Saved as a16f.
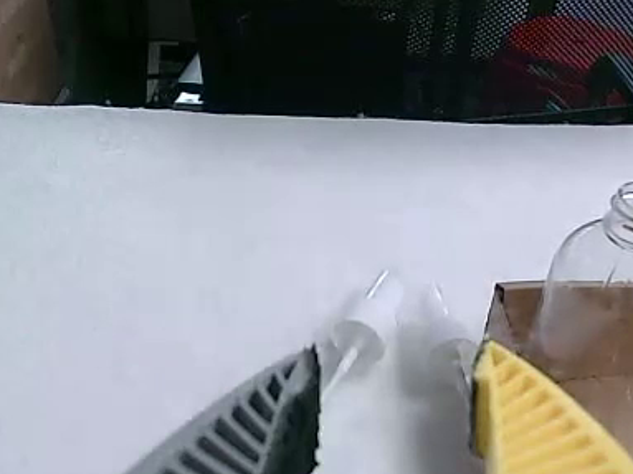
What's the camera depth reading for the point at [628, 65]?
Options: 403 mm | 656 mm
656 mm
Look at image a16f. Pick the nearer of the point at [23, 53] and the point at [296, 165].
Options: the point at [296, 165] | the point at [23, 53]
the point at [296, 165]
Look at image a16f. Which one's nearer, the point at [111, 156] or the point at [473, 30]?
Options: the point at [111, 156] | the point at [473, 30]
the point at [111, 156]
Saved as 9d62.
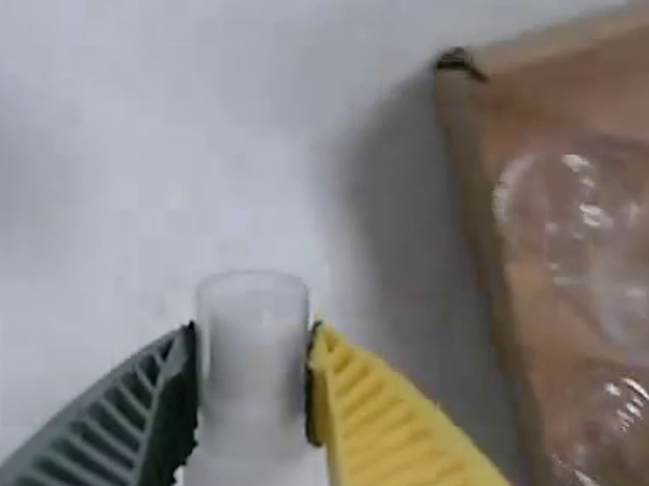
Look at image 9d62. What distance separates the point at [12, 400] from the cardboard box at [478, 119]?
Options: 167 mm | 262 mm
167 mm
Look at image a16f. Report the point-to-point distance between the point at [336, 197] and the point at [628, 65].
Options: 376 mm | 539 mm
376 mm
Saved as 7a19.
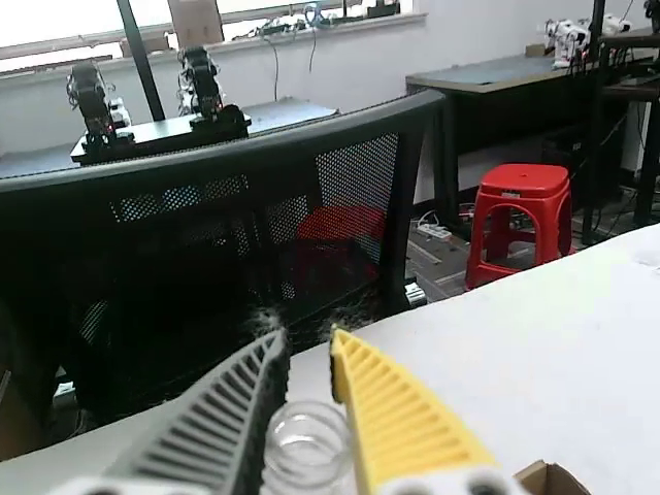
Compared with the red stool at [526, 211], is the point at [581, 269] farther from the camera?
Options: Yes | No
No
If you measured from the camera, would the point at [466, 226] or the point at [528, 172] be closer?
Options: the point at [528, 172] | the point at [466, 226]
the point at [528, 172]
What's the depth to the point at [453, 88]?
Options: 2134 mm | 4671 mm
2134 mm
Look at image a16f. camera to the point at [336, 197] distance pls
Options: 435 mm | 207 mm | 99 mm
435 mm
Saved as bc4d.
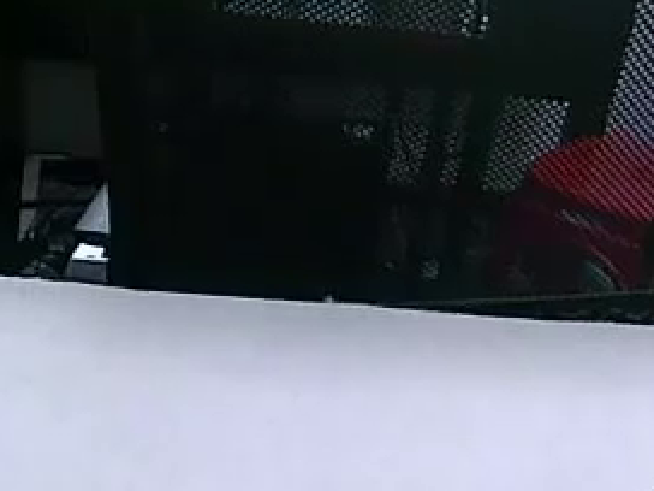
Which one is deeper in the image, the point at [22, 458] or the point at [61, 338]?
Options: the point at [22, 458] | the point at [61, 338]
the point at [61, 338]
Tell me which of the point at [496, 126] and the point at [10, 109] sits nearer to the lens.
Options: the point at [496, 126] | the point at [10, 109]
the point at [496, 126]
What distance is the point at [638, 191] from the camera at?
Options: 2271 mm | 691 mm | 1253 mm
691 mm
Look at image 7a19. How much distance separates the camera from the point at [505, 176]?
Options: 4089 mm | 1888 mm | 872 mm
1888 mm
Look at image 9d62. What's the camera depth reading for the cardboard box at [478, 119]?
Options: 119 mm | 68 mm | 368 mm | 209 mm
209 mm
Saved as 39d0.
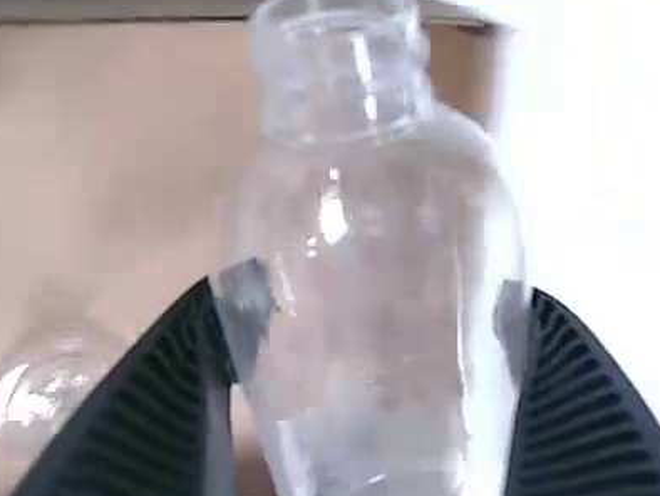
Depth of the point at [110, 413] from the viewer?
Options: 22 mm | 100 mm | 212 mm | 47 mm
100 mm
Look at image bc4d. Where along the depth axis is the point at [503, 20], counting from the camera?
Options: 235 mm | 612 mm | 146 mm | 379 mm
612 mm
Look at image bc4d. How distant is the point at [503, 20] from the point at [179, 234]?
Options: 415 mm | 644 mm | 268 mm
268 mm
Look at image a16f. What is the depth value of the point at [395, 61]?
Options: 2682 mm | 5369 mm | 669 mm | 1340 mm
669 mm
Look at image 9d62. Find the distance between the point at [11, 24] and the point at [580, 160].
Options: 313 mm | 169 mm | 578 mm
169 mm
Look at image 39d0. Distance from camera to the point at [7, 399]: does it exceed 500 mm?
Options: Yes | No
No
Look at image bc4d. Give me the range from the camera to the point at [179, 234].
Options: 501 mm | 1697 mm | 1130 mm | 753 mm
753 mm
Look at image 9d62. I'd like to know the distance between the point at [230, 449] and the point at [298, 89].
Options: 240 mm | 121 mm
121 mm
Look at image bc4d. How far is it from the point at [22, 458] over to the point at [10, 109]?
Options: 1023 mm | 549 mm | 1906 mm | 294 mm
1906 mm
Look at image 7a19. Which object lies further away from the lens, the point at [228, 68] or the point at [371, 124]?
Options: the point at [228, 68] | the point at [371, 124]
the point at [228, 68]
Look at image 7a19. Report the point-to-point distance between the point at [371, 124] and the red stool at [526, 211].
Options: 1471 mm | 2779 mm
1471 mm
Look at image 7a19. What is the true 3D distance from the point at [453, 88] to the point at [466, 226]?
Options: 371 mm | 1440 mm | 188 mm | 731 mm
731 mm
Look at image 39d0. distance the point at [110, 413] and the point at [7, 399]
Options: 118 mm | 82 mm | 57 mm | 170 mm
118 mm
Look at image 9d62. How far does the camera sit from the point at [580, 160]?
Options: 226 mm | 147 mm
226 mm
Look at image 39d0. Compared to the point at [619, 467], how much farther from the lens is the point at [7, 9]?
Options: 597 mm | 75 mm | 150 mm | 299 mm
75 mm
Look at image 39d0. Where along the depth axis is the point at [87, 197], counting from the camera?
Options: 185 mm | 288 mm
185 mm
